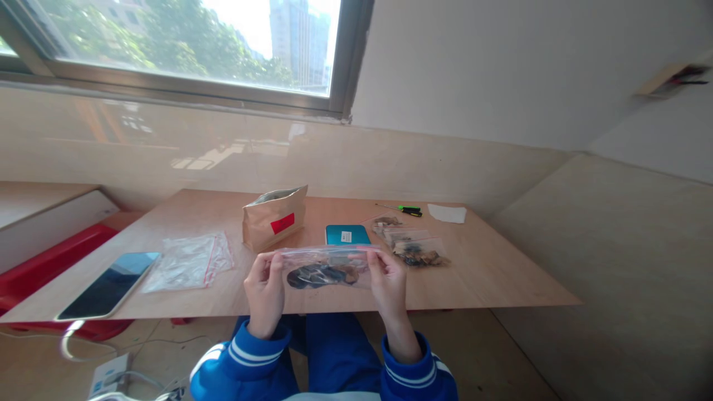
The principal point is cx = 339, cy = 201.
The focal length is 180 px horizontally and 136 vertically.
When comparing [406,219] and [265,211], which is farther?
[406,219]

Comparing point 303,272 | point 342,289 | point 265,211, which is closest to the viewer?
point 303,272

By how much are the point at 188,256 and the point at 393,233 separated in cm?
55.4

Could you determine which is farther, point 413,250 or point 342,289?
point 413,250

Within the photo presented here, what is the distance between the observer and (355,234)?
55.4 centimetres

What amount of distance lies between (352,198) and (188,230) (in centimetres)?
58.4

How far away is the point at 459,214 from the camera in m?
0.751

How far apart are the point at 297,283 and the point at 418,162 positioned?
638 mm

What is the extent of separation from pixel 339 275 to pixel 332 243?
0.242 meters

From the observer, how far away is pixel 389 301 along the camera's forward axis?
24.3 centimetres

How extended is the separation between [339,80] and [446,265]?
750mm

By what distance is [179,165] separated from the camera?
1.979 meters

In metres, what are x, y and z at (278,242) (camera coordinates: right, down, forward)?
(-0.181, 0.159, 0.524)

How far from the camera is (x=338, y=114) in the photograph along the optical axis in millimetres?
538

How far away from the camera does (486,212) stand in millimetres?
899

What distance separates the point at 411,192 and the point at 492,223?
1.782 ft

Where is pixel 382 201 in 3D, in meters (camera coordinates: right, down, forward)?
(0.188, -0.002, 0.789)

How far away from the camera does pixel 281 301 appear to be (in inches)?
9.60

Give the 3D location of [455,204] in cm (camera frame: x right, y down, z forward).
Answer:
(54.2, 1.8, 84.0)

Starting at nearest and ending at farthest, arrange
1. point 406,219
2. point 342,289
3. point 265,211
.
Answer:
point 265,211, point 342,289, point 406,219

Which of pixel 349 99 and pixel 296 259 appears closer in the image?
pixel 296 259

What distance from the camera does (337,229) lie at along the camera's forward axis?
0.557m

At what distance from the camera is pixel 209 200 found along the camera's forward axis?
66.7 centimetres
